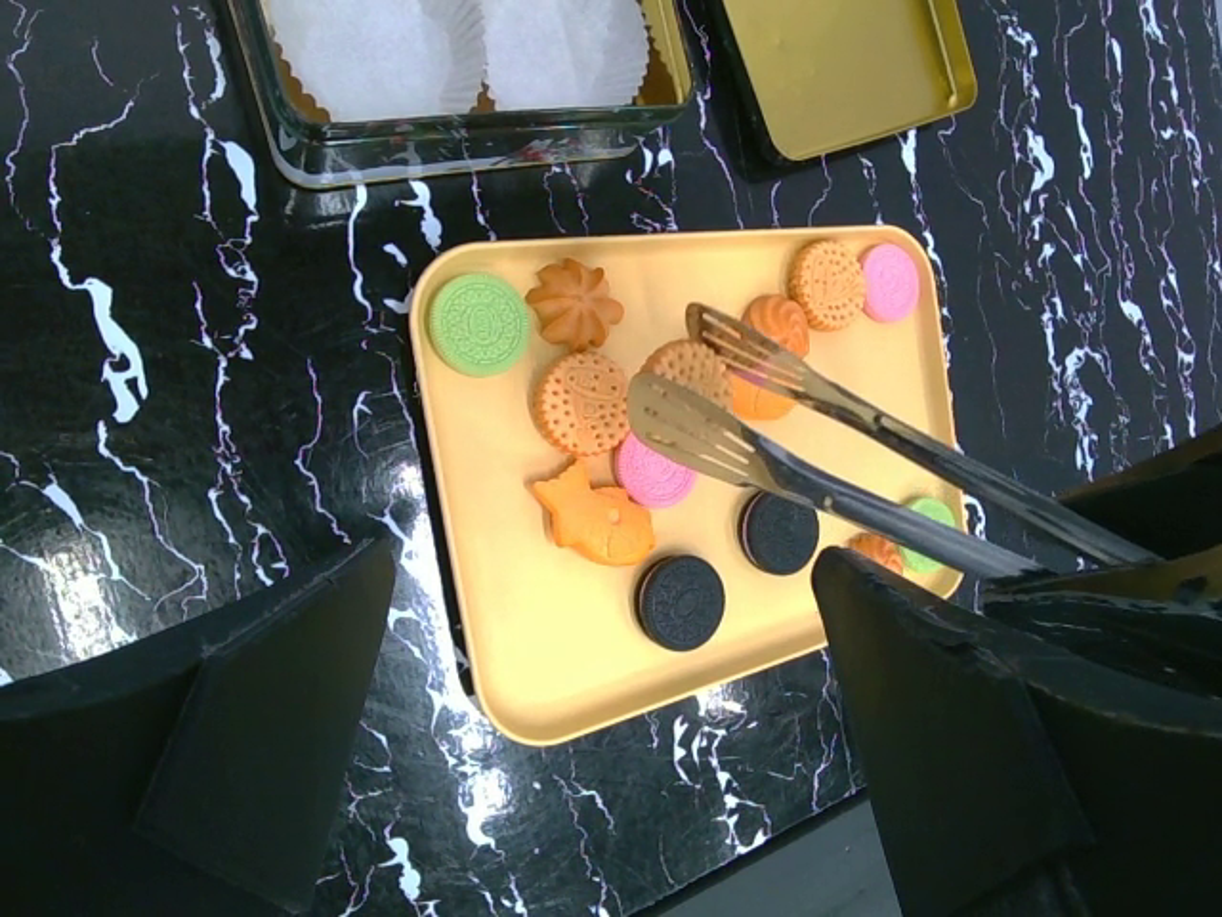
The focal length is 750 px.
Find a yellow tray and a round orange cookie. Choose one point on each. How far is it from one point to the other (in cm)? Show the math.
Yellow tray: pixel (566, 667), depth ~ 34.2 cm
Round orange cookie: pixel (579, 409), depth ~ 33.5 cm
Difference in the image plane ~ 11.8 cm
Depth difference = 34.2 - 33.5 = 0.7 cm
Total distance = sqrt(difference in the image plane**2 + depth difference**2) = sqrt(11.8**2 + 0.7**2) = 11.8 cm
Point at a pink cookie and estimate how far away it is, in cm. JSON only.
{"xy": [655, 482], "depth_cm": 35.6}
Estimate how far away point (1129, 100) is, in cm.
55.0
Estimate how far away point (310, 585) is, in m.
0.11
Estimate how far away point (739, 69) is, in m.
0.38
